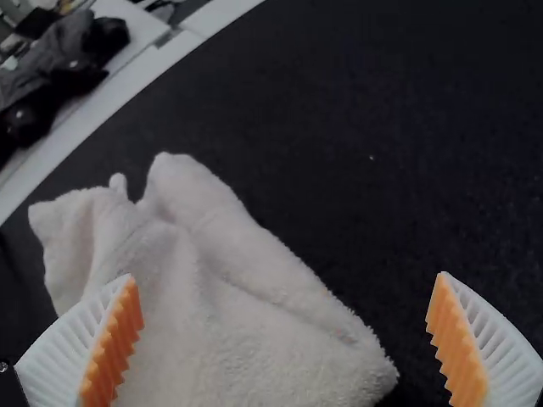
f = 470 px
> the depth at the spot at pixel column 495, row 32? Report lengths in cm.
26.3 cm or so.
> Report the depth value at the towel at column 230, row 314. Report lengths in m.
About 0.177 m.
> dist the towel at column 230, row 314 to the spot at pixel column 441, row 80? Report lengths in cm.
Roughly 18.6 cm.
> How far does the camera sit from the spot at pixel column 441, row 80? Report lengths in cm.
It's 25.8 cm away.
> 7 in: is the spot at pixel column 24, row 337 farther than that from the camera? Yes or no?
Yes.
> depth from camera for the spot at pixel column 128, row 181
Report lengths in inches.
The camera is 14.4 in from the spot at pixel column 128, row 181.
